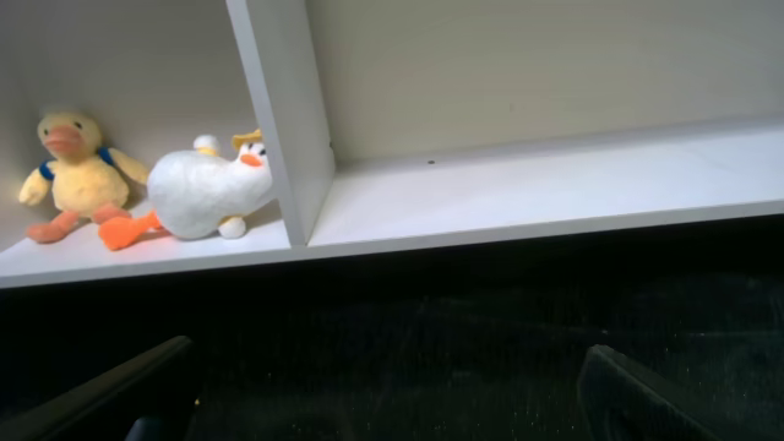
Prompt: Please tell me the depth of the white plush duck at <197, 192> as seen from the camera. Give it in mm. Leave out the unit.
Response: 328

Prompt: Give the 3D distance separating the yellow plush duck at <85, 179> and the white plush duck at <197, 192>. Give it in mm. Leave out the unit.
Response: 162

